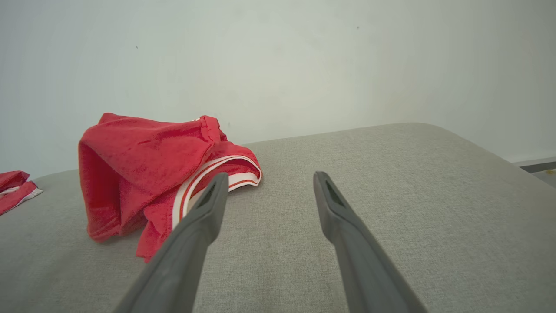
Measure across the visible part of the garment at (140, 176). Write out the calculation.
Physical span ≈ 18.9 cm
Endpoints: (87, 214), (218, 123)
Span in pixels = sqrt((218 - 87)^2 + (214 - 123)^2) = 160 px
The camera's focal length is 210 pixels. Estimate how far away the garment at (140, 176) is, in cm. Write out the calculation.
Distance from the camera = focal length * physical span / span in pixels = 210 * 18.9 / 160 = 24.8 cm
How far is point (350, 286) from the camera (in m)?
0.067
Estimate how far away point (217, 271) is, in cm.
20.7
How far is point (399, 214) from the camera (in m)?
0.233
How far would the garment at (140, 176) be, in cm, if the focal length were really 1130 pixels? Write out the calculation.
Distance from the camera = focal length * physical span / span in pixels = 1130 * 18.9 / 160 = 133.5 cm
